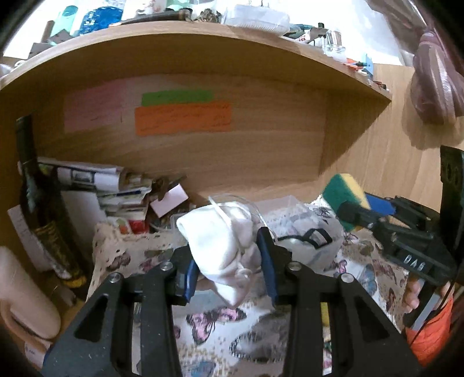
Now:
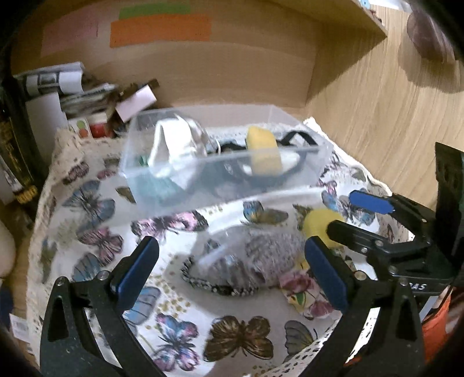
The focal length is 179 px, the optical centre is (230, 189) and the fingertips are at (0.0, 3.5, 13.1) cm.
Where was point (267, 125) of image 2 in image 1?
[288, 216]
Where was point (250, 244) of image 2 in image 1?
[278, 329]
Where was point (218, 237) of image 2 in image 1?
[255, 325]
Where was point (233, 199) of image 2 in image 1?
[264, 294]
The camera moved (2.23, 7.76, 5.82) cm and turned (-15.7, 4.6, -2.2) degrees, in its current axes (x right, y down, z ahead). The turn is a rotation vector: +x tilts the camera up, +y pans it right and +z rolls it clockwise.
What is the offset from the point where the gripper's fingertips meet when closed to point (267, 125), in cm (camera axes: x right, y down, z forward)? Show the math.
In image 1: (288, 216)
Lens distortion: too large to triangulate
Depth by eye ≈ 32.4 cm
Right of the camera ≈ 7.1 cm
Down from the camera ≈ -12.5 cm
Offset = (right, down, depth) - fingertips = (7.1, -12.5, 32.4) - (0.0, 3.5, 13.1) = (7.1, -16.0, 19.3) cm
Between the fingers? no
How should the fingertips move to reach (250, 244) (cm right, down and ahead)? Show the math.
In image 1: (278, 329)
Lens distortion: too large to triangulate
Depth by eye ≈ 17.2 cm
Right of the camera ≈ 2.0 cm
Down from the camera ≈ 5.5 cm
Offset = (right, down, depth) - fingertips = (2.0, 5.5, 17.2) - (0.0, 3.5, 13.1) = (2.0, 2.0, 4.1) cm
Between the fingers? no
